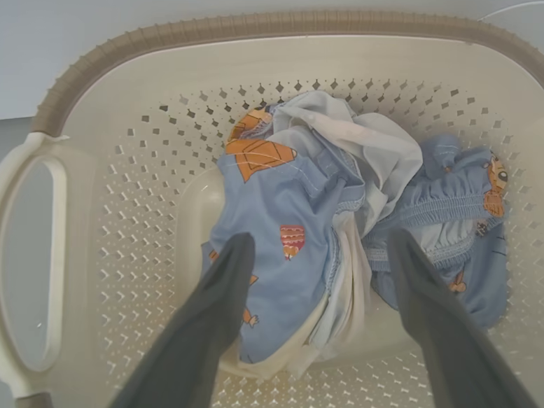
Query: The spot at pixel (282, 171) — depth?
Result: 208 millimetres
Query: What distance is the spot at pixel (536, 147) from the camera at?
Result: 191 millimetres
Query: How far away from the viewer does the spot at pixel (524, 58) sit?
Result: 178 millimetres
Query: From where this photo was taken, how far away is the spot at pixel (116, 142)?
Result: 220 millimetres
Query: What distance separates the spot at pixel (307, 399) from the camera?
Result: 222 millimetres
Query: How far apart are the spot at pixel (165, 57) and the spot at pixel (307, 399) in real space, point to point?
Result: 225 millimetres
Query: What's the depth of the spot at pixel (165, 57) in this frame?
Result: 198 millimetres
